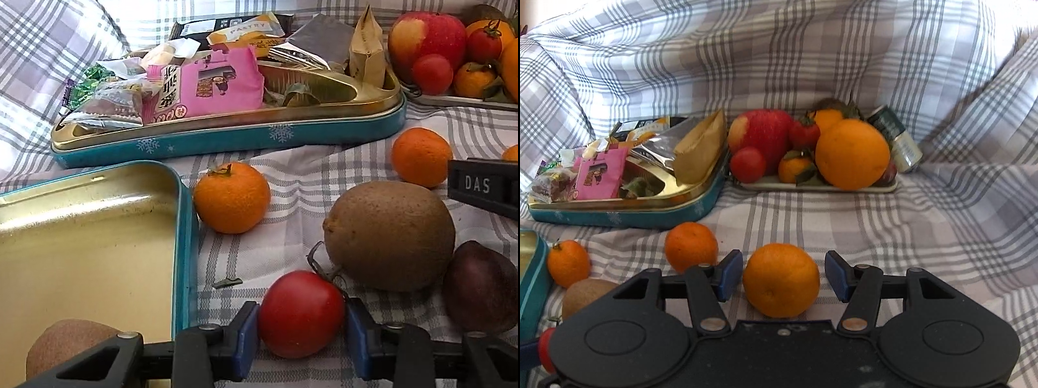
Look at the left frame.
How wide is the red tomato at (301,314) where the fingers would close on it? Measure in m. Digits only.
0.032
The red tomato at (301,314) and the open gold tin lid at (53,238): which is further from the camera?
open gold tin lid
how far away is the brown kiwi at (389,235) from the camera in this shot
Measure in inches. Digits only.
5.7
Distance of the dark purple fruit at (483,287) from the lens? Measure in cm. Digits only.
13.9
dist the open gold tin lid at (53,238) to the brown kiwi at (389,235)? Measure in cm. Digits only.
20.9
